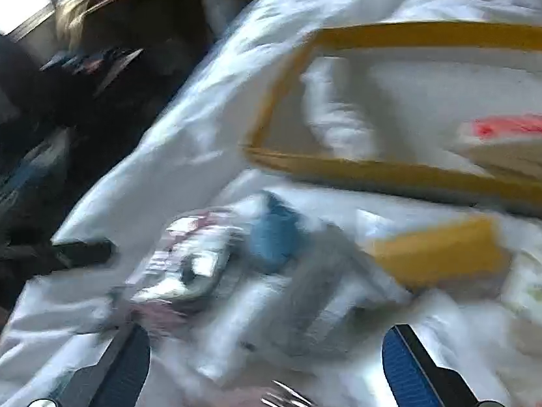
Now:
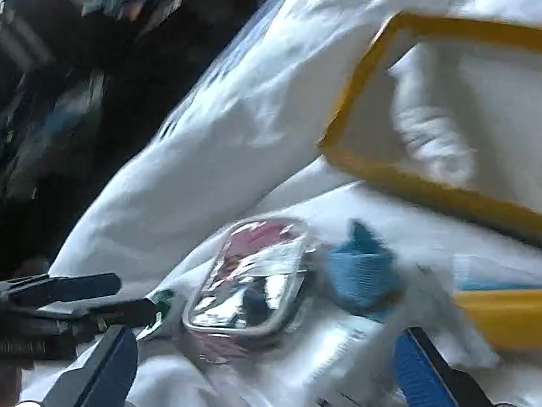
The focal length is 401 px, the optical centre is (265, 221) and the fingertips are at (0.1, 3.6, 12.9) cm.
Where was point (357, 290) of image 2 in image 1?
[270, 250]
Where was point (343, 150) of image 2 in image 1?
[265, 150]
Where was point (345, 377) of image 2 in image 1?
[266, 324]
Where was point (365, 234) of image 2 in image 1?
[276, 203]
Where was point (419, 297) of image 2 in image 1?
[328, 250]
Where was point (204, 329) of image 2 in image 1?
[146, 302]
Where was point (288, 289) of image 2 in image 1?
[216, 263]
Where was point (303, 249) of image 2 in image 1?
[229, 229]
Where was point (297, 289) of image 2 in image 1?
[224, 262]
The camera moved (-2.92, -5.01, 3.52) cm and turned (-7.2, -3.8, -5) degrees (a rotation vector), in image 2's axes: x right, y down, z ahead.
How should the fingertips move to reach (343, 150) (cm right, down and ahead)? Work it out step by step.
In image 1: (265, 150)
Lens distortion: small
With the camera's turn undone = (265, 150) rotated by (7.2, 3.8, 5) degrees = (301, 98)
Shift in y = 98 - 150 = -52 px
Pixels from centre = 98 - 221 = -123 px
Depth = (focal length × move down - pixels from centre × move ahead) / shift = (401 × (-5.01) - (-123) × 3.52) / (-52) = (-2009.01 - (-432.96)) / (-52) = -1576.05 / (-52) = 30.3 cm
Right of the camera ≈ 6.1 cm
Down from the camera ≈ -5.5 cm
Offset = (right, down, depth) - fingertips = (6.1, -5.5, 30.3) - (0.1, 3.6, 12.9) = (6.0, -9.1, 17.4) cm
If I closed now, would that point be between the fingertips? no
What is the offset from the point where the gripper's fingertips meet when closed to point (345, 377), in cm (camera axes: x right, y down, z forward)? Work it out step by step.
In image 1: (266, 324)
Lens distortion: too large to triangulate
Depth ≈ 18.8 cm
Right of the camera ≈ 4.0 cm
Down from the camera ≈ 7.8 cm
Offset = (right, down, depth) - fingertips = (4.0, 7.8, 18.8) - (0.1, 3.6, 12.9) = (3.9, 4.2, 5.9) cm
If I closed now, would that point be between the fingertips? no
